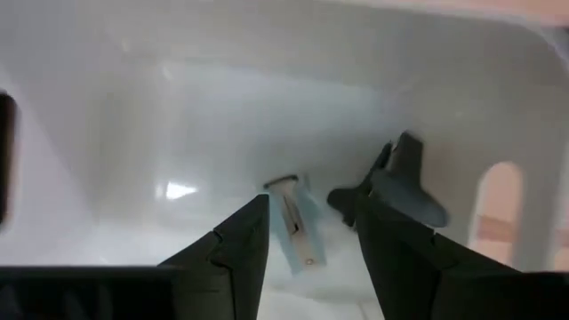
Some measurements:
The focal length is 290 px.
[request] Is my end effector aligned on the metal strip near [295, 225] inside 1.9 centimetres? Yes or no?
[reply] No
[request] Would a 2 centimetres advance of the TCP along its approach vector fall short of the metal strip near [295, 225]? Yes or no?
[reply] Yes
